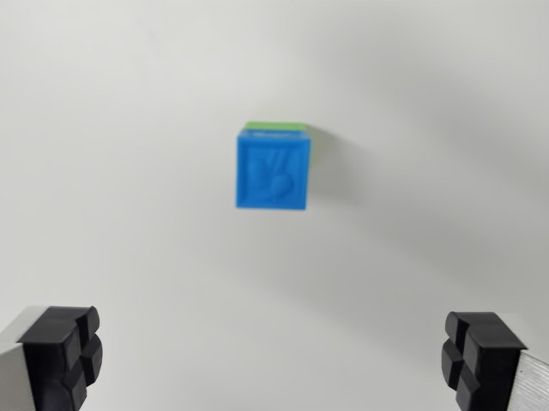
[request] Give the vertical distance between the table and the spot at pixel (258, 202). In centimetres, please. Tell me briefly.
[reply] Measured up from the table, the spot at pixel (258, 202) is at 10.4cm.
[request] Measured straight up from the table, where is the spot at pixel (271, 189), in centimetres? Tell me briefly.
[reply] Measured up from the table, the spot at pixel (271, 189) is at 10.2cm.
